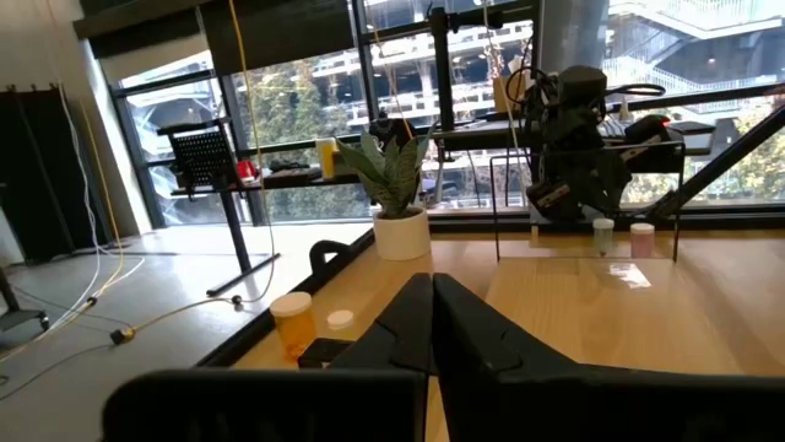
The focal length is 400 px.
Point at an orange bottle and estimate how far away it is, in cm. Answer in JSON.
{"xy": [296, 322], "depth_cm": 43.3}
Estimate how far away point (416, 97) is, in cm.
298.4
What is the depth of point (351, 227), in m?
3.394
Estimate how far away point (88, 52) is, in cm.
334.7
